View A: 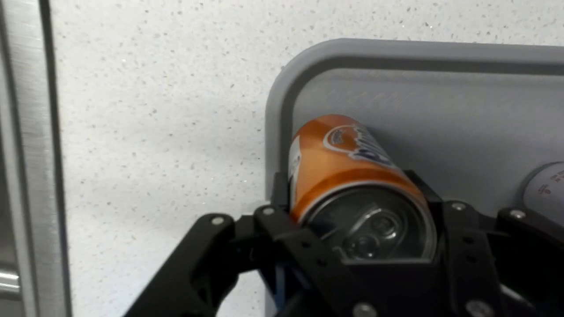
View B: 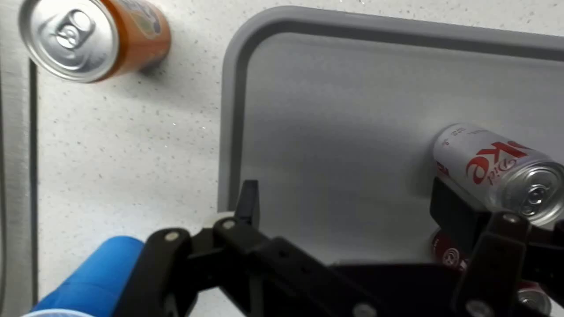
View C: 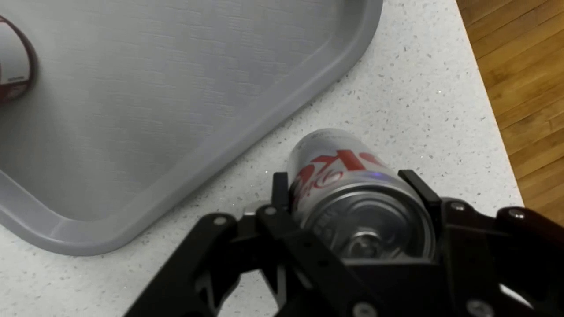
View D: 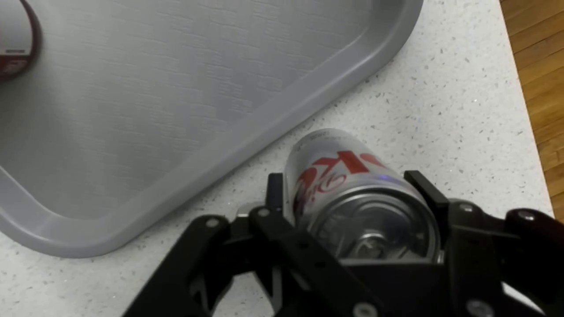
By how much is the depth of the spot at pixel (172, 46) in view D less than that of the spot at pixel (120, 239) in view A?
10 cm
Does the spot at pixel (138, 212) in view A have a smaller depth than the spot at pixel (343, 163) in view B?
yes
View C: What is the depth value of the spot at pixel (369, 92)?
~23 cm
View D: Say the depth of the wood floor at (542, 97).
~110 cm
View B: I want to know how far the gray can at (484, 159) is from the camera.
~25 cm
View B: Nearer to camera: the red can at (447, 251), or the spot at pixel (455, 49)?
the spot at pixel (455, 49)
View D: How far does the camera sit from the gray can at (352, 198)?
~13 cm
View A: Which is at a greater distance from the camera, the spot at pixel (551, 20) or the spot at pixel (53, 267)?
the spot at pixel (53, 267)
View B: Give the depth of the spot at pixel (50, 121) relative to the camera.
~30 cm
